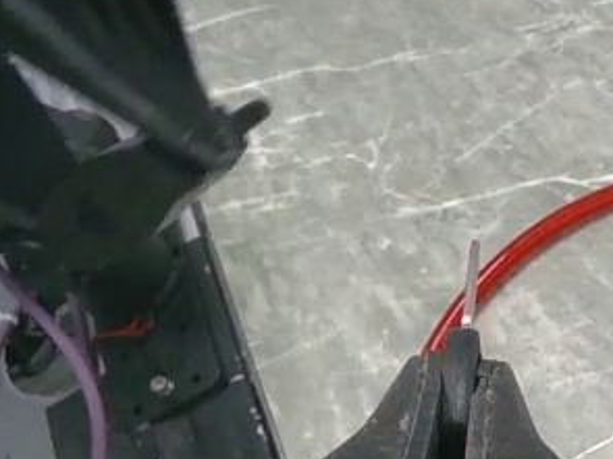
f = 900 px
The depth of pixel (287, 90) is 67.7 cm.
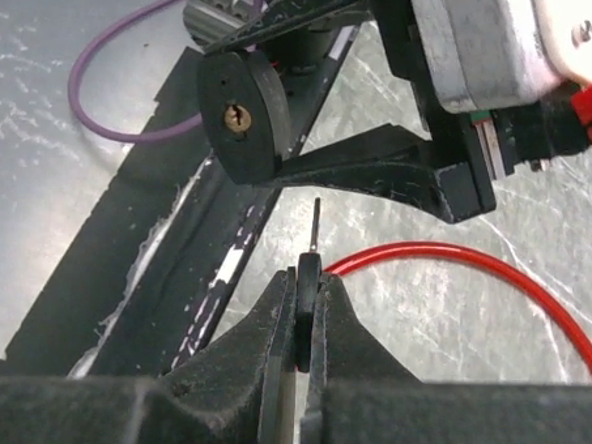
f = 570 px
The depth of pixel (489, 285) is 51.2 cm.
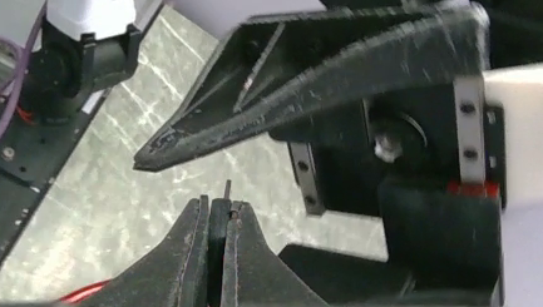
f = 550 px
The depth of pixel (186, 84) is 72.4 cm.
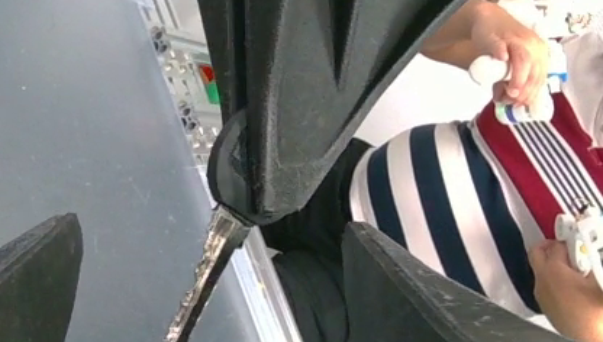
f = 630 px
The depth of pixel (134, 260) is 64.1 cm.
